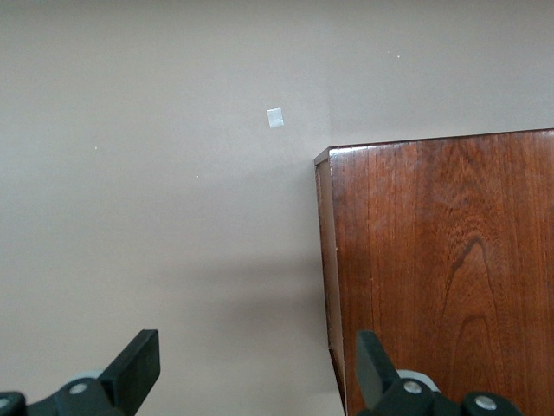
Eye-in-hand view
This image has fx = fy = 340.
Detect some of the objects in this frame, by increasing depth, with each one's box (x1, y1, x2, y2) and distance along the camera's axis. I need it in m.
- brown wooden cabinet: [316, 130, 554, 416]; 0.373 m
- white tape piece: [267, 107, 284, 128]; 0.566 m

